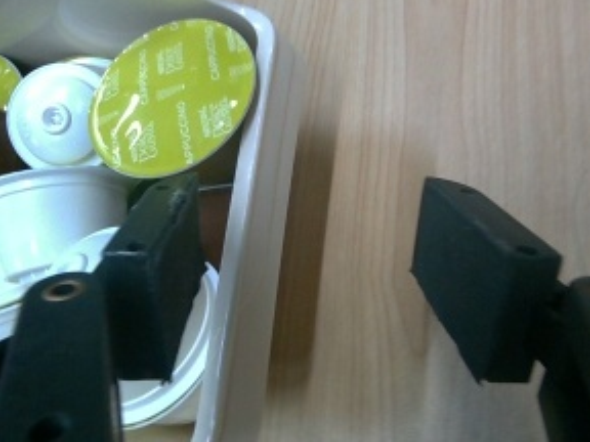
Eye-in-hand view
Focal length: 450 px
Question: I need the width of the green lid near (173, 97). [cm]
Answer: 5.3 centimetres

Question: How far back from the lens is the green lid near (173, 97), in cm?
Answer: 12.7 centimetres

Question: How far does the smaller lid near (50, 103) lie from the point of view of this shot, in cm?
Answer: 14.0 centimetres

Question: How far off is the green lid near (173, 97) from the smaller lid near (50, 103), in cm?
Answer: 4.4 centimetres

